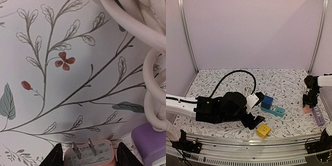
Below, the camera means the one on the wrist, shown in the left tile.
what's the in-plane offset to the pink plug at (88, 156) from the tool tip's line
Report lengths in millimetres.
Answer:
left 1 millimeter, then down 0 millimeters
Current distance from fingertips to the purple power strip at (163, 144), in millimetres?
Answer:
57 millimeters
Let me know the depth of the pink plug at (88, 156). Report lengths in millimetres.
Answer:
87 millimeters
